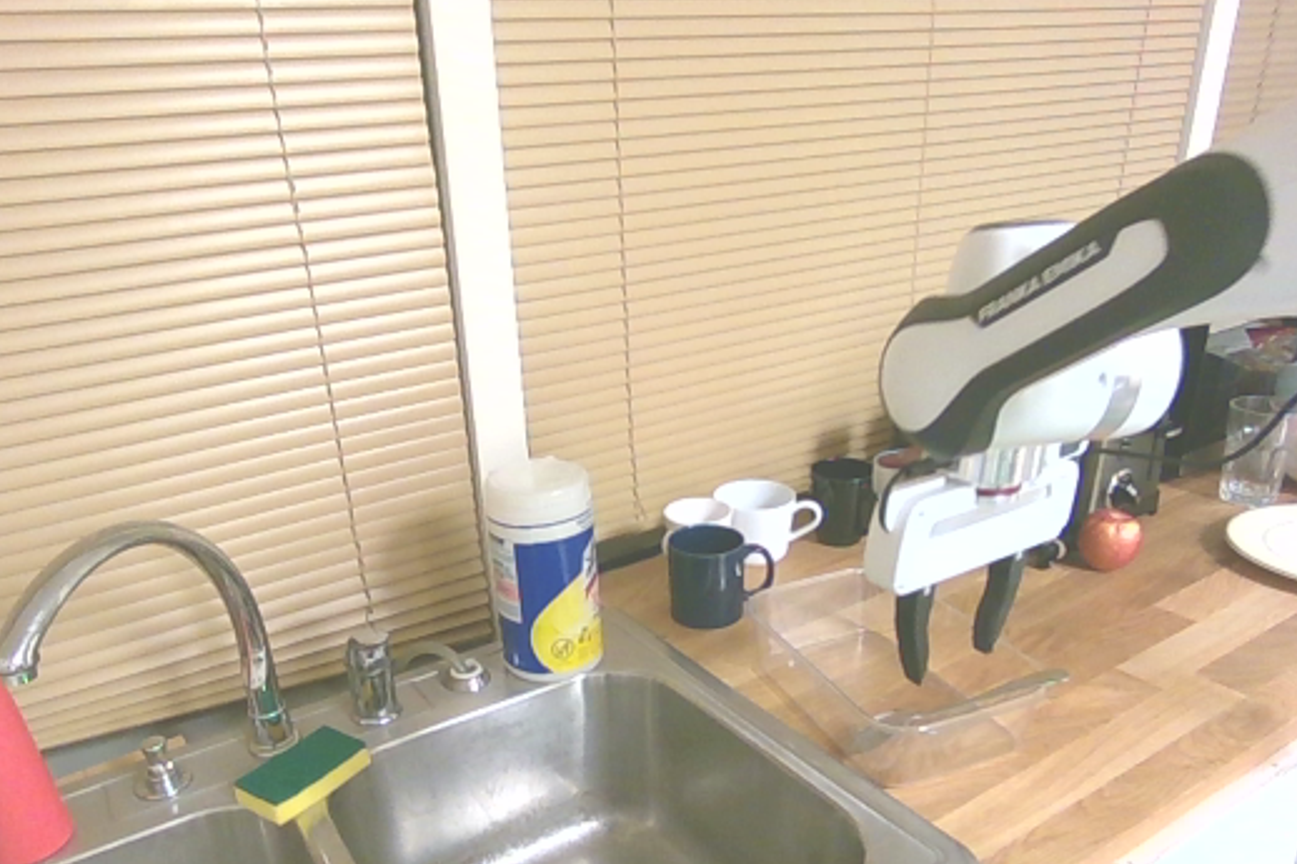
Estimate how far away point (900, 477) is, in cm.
70.1
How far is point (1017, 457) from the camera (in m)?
0.70
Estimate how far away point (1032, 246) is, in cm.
64.1
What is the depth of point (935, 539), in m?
0.72
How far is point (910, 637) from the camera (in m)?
0.78
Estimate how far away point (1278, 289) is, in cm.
42.7
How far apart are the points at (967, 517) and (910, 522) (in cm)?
6.5
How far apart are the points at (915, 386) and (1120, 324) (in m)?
0.13
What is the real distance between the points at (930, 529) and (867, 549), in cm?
4.6
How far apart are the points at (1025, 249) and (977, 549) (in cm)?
22.4
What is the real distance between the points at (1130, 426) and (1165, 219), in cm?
19.5
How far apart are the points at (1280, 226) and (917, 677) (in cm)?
44.5
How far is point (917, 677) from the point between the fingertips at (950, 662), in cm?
4.9
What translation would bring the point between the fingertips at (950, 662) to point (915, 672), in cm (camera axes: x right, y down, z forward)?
-3.9, 0.4, -3.0
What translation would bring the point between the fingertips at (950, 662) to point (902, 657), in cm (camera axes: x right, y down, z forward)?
-4.7, -0.7, -2.3
